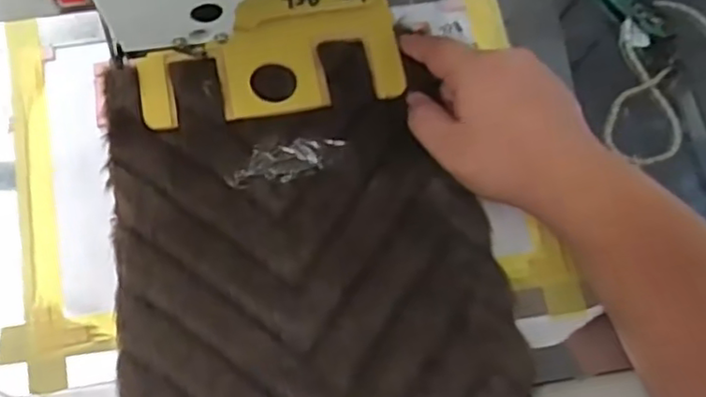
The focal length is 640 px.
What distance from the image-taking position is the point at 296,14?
1.518 ft

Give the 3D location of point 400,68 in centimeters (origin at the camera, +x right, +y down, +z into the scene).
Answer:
(3.1, -9.1, 46.3)

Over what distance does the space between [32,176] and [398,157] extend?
9.66 inches

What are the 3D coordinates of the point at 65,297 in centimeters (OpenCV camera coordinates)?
(-18.2, 6.2, 38.1)

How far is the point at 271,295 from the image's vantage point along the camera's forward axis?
0.394 meters

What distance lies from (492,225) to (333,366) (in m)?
0.146

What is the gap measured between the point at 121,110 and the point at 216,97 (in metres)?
0.066

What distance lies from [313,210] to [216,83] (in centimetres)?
11.0

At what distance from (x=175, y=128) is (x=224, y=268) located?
0.102 m

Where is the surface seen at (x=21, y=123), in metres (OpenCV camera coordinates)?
(-0.227, -0.052, 0.414)

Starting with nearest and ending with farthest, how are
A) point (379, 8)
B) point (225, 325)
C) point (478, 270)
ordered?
1. point (225, 325)
2. point (478, 270)
3. point (379, 8)

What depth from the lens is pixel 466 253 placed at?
16.80 inches

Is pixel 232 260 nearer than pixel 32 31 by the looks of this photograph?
Yes

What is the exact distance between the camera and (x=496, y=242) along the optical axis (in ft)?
1.457

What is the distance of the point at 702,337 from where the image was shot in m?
0.383

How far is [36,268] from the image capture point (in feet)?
1.262

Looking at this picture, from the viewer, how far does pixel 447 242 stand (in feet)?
1.398

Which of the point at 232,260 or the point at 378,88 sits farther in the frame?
the point at 378,88

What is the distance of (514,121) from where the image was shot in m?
0.392

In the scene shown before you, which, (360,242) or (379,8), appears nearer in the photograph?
(360,242)

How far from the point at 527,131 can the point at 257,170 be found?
0.552 ft

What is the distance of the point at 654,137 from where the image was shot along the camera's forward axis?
487mm

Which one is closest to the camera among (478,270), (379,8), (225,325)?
(225,325)
